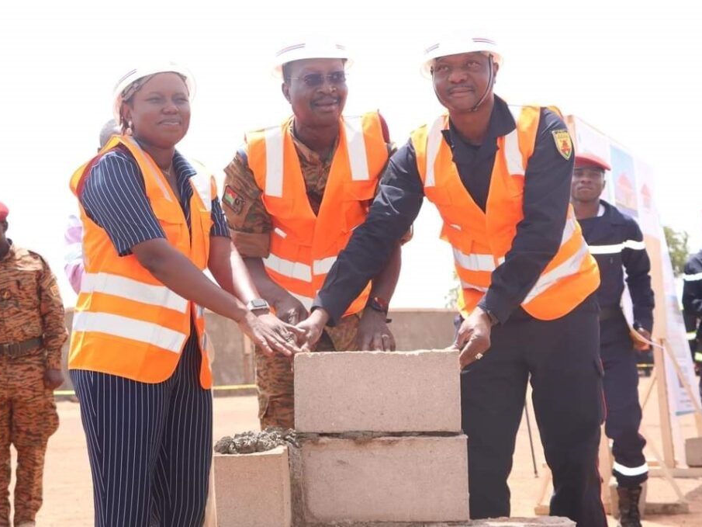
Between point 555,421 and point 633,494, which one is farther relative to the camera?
point 633,494

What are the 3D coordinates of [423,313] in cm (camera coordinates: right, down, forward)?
(155, 105, 2503)

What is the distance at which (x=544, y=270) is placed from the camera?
4763 mm

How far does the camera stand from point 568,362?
4723 mm

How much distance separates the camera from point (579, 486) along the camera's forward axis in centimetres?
478

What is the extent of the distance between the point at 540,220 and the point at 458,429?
0.93 metres

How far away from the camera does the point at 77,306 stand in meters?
4.15

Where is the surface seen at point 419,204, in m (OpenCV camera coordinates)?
(0.29, -0.25, 4.94)

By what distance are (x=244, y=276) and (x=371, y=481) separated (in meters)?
0.98

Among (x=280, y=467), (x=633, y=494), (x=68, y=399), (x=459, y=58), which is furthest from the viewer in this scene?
(x=68, y=399)

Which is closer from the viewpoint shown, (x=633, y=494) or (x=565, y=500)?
(x=565, y=500)

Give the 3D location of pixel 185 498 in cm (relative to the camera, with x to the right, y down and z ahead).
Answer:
(-60, 85, 426)

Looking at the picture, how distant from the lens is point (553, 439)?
15.7 ft

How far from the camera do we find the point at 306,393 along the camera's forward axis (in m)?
4.10

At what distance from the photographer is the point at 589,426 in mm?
4757

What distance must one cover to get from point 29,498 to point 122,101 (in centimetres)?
424

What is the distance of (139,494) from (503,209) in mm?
1792

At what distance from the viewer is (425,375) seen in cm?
410

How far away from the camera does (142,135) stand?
4.28 metres

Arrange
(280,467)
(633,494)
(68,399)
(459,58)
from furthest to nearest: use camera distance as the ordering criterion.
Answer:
(68,399)
(633,494)
(459,58)
(280,467)

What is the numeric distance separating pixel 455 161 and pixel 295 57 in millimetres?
837

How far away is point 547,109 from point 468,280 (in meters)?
0.77
